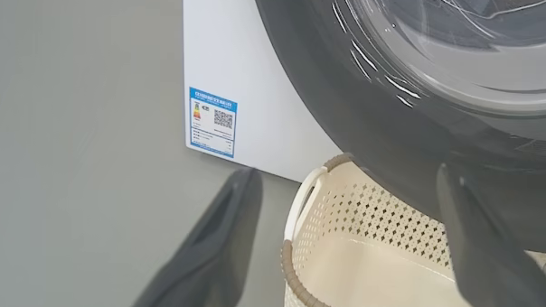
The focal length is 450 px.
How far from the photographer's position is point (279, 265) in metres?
0.584

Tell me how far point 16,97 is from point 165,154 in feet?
0.808

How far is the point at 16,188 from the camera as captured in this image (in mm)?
621

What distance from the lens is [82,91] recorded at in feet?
2.484

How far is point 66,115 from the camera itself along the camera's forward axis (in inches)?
28.28

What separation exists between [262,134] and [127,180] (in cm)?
19.2

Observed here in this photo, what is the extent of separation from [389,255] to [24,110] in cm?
56.7

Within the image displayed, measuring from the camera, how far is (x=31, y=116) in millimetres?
711

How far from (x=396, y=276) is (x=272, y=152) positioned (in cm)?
23.6

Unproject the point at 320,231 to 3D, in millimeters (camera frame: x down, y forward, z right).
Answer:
(102, 593, 64)

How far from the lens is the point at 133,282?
0.549 m

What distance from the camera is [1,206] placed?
0.601 m

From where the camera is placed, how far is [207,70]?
565 millimetres

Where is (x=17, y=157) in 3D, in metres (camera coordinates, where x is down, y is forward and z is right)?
(0.002, 0.655, -0.331)

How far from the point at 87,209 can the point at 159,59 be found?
30.9 centimetres

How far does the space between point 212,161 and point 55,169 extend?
0.655ft

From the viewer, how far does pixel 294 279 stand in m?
0.423

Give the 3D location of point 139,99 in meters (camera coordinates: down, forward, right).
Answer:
(-0.089, 0.762, -0.211)
